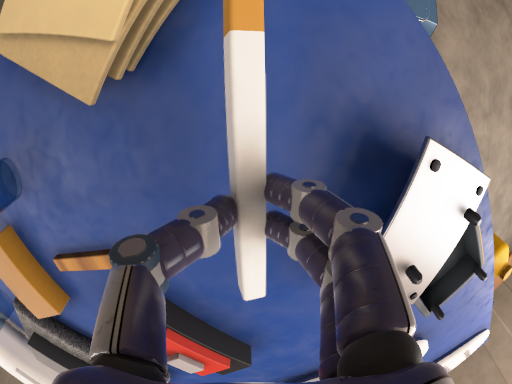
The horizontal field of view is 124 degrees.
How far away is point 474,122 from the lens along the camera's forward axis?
35.89 inches

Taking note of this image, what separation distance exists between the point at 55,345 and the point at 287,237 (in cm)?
51.4

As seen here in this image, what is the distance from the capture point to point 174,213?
0.647 feet

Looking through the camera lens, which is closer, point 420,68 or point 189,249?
point 189,249

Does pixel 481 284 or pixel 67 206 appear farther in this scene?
pixel 481 284

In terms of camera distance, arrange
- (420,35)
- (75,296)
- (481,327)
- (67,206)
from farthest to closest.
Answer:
(481,327) > (75,296) > (67,206) > (420,35)

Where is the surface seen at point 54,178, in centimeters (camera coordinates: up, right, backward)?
(1.4, -20.2, -17.5)

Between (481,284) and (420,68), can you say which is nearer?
(420,68)

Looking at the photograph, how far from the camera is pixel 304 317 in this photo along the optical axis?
0.885 ft

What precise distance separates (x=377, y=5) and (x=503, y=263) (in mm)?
1936

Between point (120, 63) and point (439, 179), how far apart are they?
24.4 centimetres

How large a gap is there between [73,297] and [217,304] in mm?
225

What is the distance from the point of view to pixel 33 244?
209 mm

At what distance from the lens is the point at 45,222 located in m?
0.20

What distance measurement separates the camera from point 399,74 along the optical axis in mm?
154

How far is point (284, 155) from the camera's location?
0.592 ft

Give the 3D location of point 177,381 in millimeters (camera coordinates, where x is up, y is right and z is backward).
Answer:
(-403, -167, -369)

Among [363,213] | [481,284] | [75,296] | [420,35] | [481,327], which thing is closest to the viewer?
[363,213]

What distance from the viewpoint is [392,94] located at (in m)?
0.16

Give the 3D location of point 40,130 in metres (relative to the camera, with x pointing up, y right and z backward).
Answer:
(0.059, -0.207, -0.154)

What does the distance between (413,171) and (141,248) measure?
17.1 cm

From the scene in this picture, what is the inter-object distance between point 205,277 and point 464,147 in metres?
0.31

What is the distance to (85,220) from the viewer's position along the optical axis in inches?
7.73
